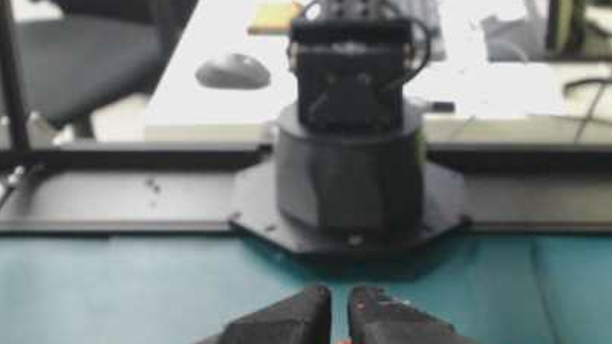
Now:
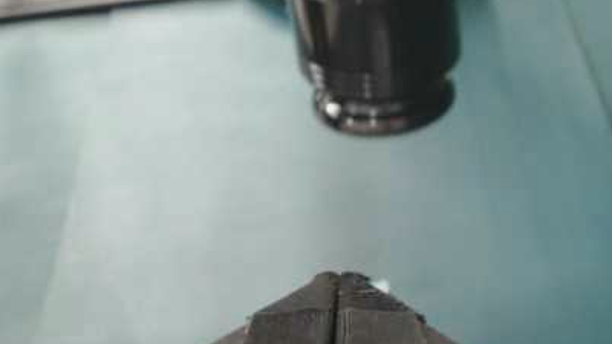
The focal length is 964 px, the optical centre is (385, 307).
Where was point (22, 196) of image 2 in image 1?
out of view
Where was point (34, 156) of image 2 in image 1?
out of view
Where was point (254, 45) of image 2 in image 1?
[243, 286]
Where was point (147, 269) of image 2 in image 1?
out of view
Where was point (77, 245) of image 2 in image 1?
out of view
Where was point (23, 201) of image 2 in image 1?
out of view
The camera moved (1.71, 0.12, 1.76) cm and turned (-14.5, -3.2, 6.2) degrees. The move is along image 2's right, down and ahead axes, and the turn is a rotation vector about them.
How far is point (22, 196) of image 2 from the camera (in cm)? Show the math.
Match in image 1: out of view, so can't triangulate
Estimated depth ≈ 61.6 cm
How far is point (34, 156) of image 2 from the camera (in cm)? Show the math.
Match in image 1: out of view, so can't triangulate
Estimated depth ≈ 64.7 cm
